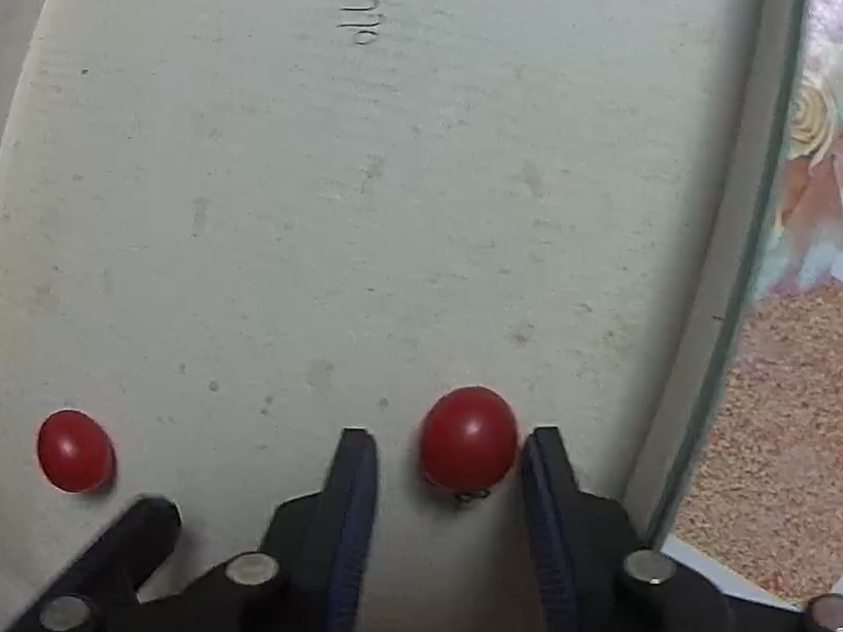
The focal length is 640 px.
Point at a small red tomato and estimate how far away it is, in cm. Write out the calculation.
Location: (470, 431)
Edges: (468, 386), (468, 493)
Size in pixels = 493 - 386 = 107 px
True size: about 2.1 cm
Distance from the camera = focal length * true size / size in pixels = 640 * 2.1 / 107 = 12.6 cm
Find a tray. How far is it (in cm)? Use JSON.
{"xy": [367, 45], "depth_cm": 13.4}
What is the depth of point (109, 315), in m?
0.15
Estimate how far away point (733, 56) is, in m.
0.12
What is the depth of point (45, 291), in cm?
15.8
